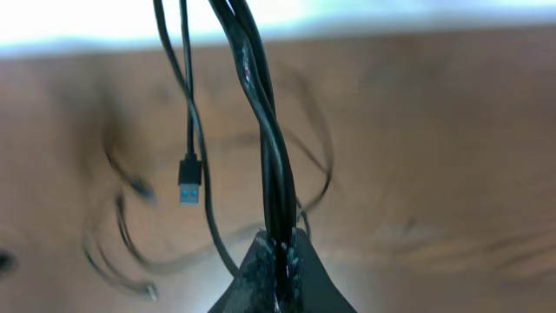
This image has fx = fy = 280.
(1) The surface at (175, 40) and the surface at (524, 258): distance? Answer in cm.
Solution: 58.4 cm
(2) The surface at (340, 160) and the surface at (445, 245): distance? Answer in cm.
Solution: 17.2 cm
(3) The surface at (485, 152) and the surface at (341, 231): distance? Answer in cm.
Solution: 21.6 cm
